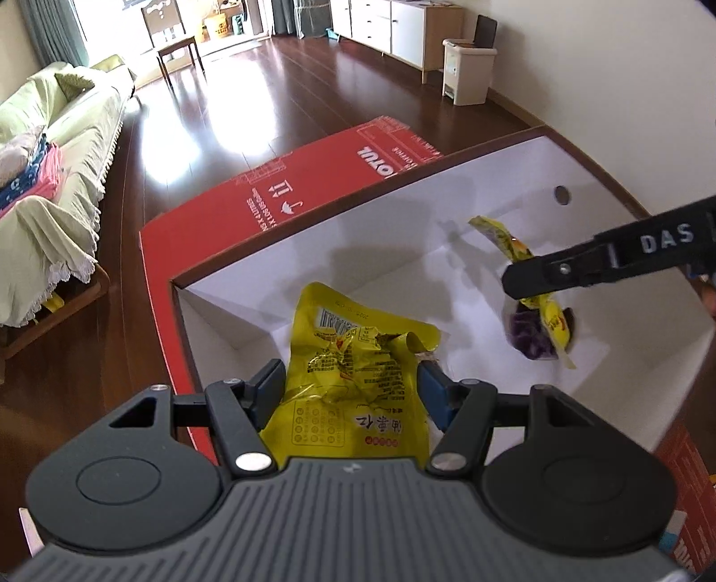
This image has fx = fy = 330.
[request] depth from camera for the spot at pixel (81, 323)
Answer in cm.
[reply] 106.5 centimeters
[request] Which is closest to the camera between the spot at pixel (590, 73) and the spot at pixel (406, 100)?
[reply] the spot at pixel (590, 73)
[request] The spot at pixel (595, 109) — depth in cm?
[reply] 116.3 centimeters
